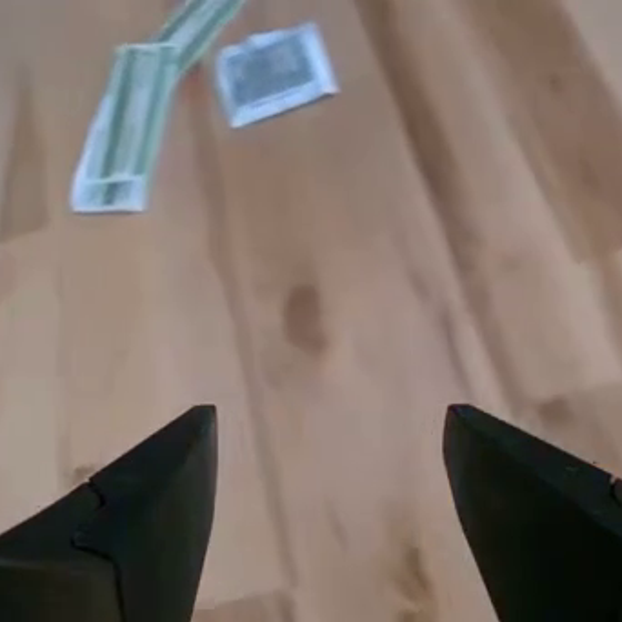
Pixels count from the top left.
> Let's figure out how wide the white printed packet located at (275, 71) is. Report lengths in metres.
Something like 0.057m.
